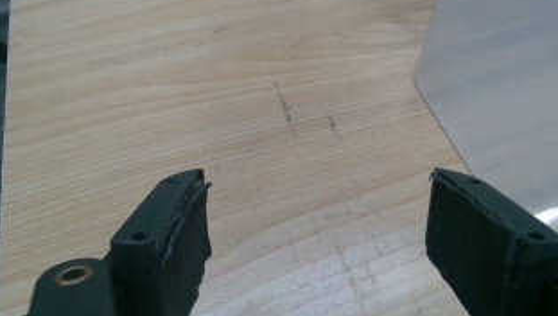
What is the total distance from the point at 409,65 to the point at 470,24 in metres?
0.063

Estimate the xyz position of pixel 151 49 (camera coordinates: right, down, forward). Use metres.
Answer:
(-0.079, -0.067, 0.243)

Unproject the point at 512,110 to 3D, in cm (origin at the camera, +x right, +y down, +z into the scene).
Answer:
(9.1, -1.9, 15.2)

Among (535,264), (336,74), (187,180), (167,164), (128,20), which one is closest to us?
(535,264)

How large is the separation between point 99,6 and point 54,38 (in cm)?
3.8

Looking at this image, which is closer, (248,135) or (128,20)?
(248,135)

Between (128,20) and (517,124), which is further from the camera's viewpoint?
(128,20)

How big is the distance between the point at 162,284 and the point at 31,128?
0.620ft

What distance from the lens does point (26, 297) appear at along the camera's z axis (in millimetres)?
164

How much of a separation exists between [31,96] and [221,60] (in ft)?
0.368

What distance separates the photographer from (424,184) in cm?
18.5

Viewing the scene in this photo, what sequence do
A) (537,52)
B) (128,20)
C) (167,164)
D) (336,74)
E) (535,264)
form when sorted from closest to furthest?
(535,264)
(537,52)
(167,164)
(336,74)
(128,20)

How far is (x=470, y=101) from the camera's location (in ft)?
0.574

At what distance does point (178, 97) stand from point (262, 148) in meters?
0.060

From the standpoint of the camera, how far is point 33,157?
20.4 cm

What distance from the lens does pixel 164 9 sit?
0.262 meters

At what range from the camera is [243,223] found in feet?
0.586

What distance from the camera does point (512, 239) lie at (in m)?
0.069

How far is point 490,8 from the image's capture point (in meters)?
0.149

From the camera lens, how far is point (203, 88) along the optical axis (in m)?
0.223

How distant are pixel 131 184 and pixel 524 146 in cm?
17.5

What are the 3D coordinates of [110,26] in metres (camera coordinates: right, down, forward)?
(-0.110, -0.086, 0.256)

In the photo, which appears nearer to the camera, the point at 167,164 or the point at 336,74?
the point at 167,164
